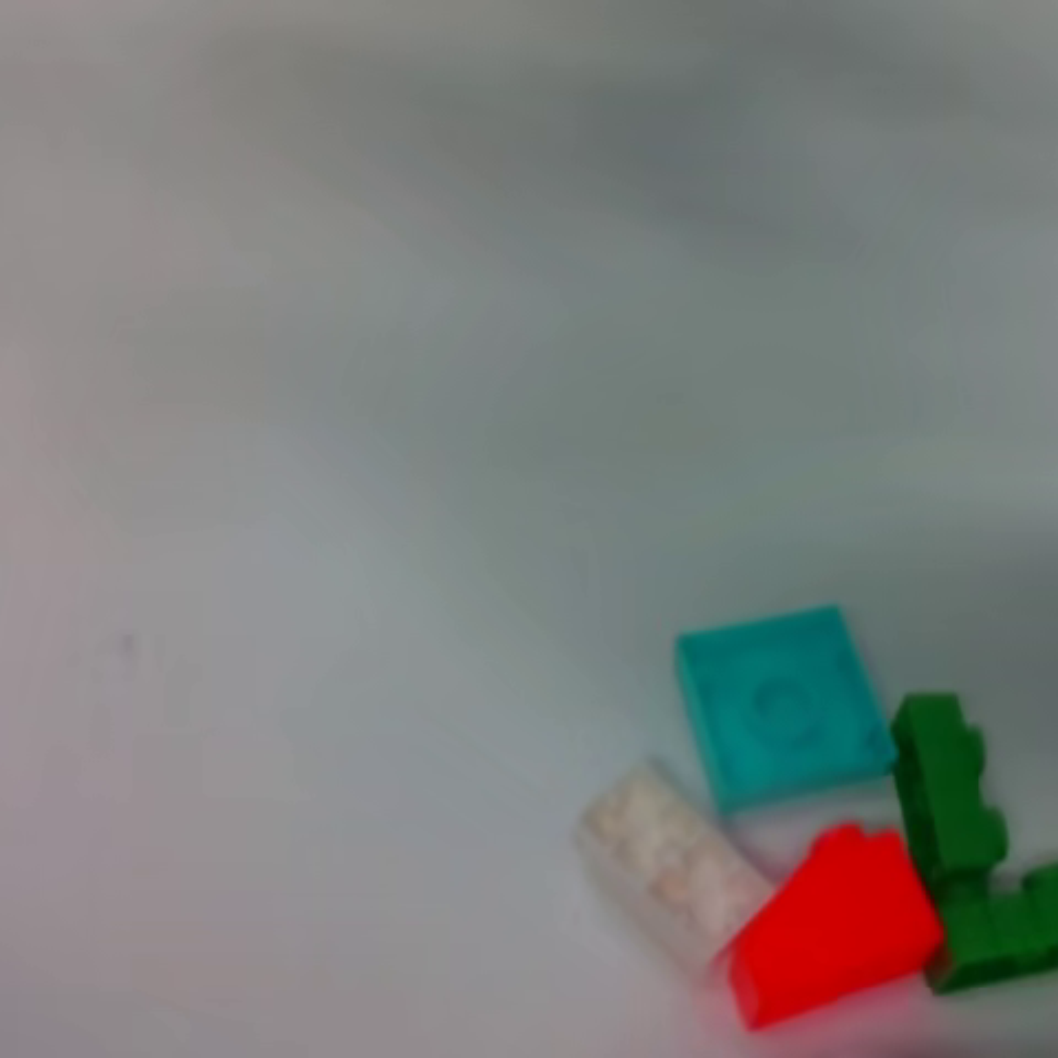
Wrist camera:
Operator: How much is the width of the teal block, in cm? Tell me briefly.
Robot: roughly 3.3 centimetres
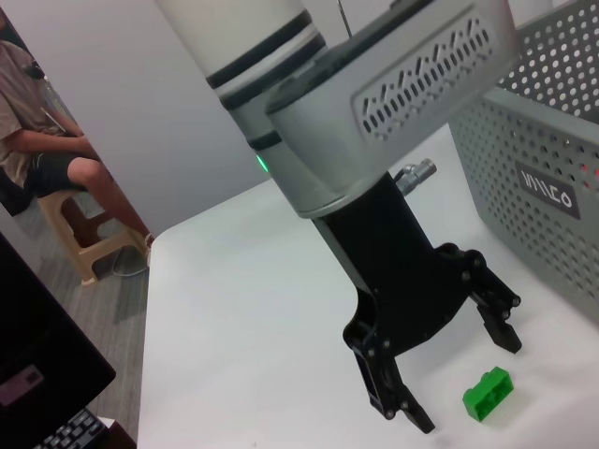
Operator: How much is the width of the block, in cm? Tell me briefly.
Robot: roughly 1.8 centimetres
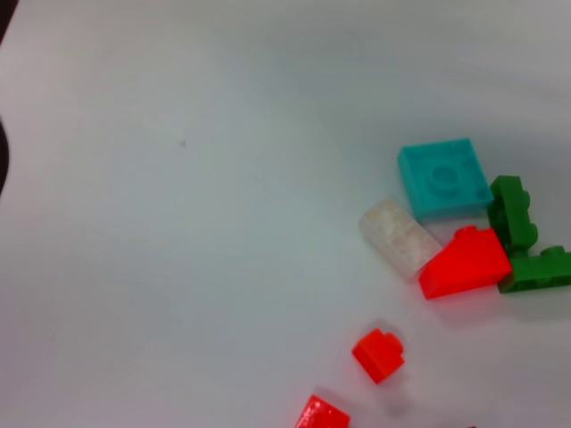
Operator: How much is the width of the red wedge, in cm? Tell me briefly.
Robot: roughly 2.3 centimetres
